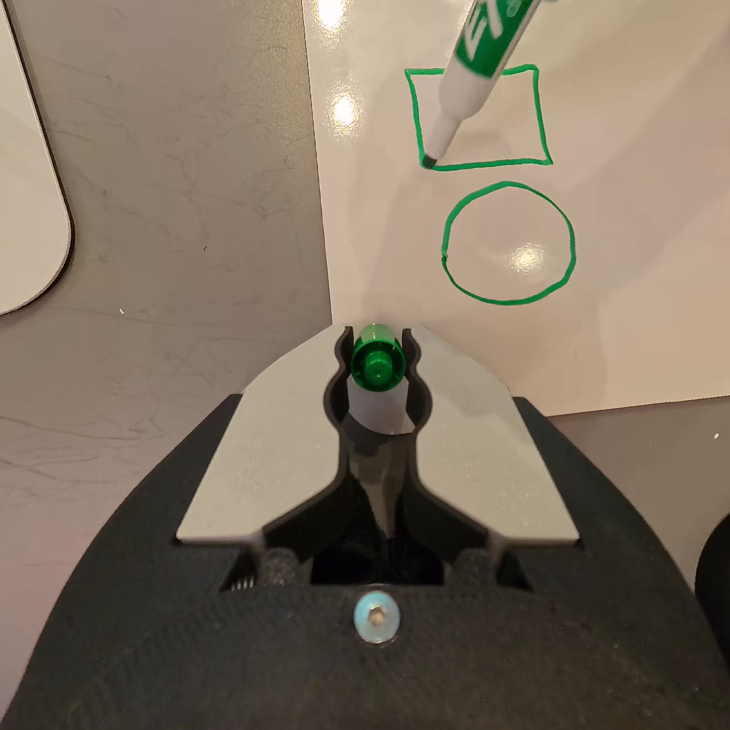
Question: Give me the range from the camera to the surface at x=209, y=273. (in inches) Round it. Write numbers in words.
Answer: Six inches

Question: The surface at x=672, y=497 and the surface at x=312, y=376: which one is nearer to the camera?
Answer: The surface at x=312, y=376

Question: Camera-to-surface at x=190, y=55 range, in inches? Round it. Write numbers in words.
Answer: Six inches

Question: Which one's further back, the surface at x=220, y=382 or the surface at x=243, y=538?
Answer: The surface at x=220, y=382

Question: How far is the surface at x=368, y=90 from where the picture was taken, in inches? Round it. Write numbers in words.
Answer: Six inches

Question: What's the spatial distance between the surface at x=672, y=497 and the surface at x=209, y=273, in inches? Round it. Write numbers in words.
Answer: Eight inches

